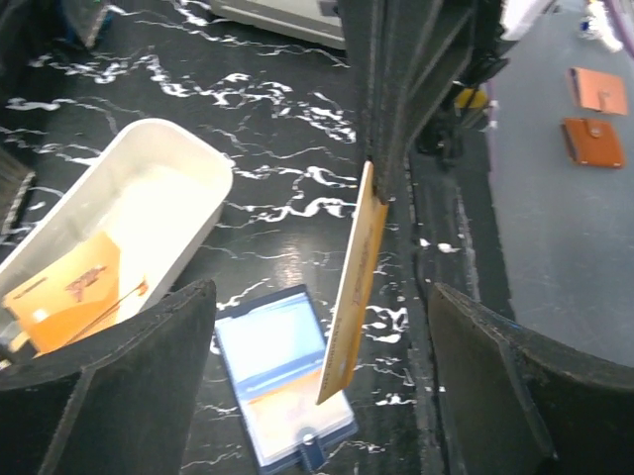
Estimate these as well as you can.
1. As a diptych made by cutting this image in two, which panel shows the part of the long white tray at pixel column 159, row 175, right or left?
Left.
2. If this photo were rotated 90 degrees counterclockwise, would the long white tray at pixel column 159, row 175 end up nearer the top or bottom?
Bottom.
